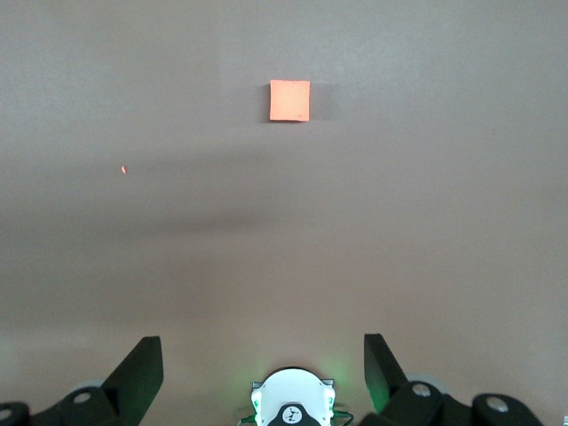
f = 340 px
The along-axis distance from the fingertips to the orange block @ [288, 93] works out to 15.8 inches.
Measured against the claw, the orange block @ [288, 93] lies right.
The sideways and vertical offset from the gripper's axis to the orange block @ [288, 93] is 0.7 inches right and 8.0 inches up.
